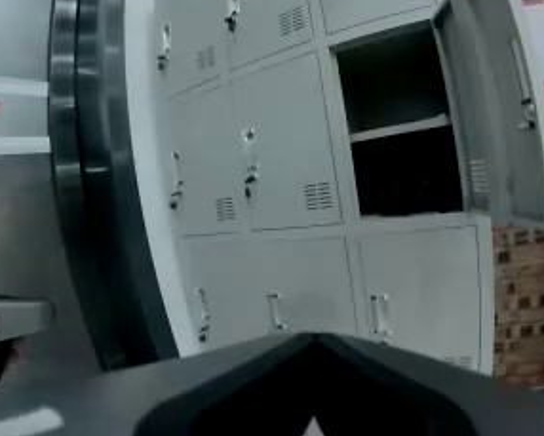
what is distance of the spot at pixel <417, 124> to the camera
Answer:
0.516 m.
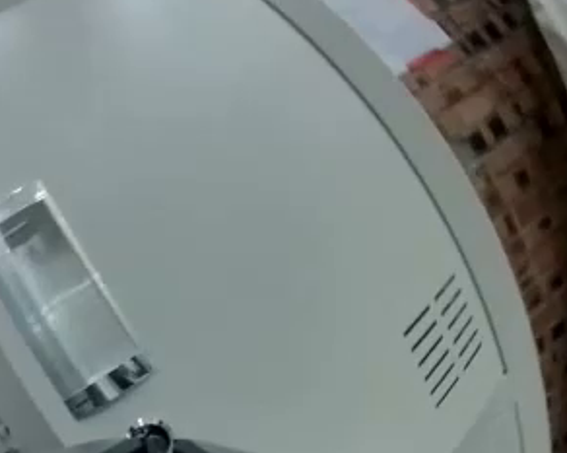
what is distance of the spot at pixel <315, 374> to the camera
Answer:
0.201 m.
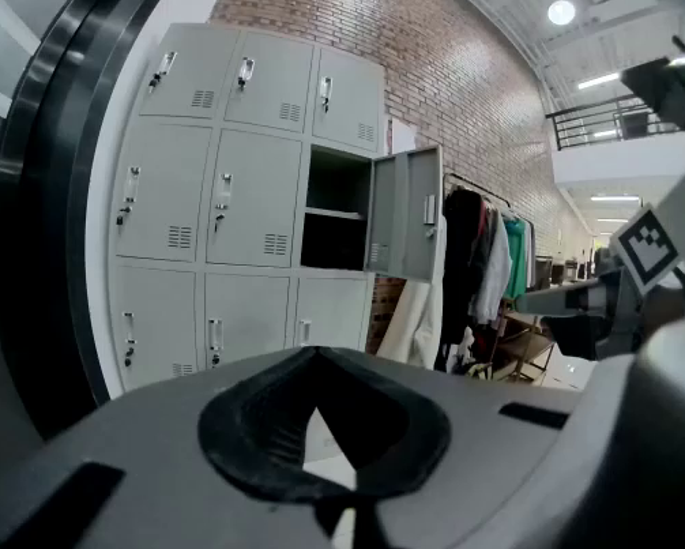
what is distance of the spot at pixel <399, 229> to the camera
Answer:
0.649 m.
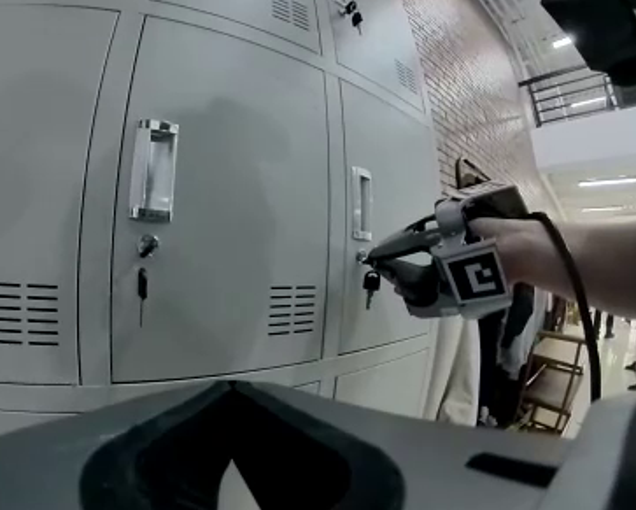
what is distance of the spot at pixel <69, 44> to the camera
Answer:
0.148 m.
